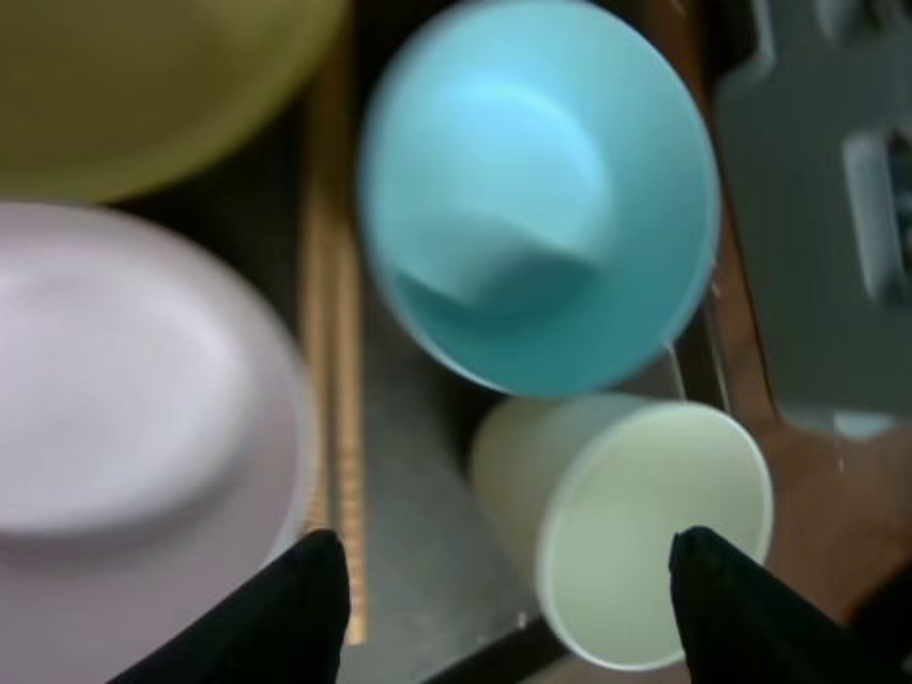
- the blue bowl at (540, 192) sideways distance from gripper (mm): right: 14
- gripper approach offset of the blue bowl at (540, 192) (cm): 16.1
